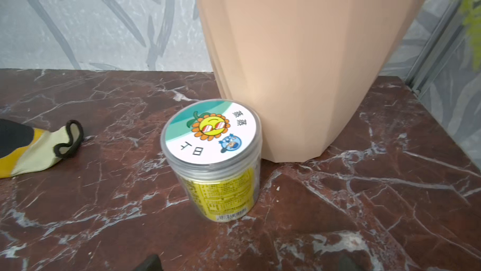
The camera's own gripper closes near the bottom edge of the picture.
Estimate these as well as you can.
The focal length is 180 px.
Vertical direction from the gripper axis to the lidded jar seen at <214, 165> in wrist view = up
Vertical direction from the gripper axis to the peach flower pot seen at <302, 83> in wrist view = up
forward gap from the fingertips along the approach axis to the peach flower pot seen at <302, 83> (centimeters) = 9
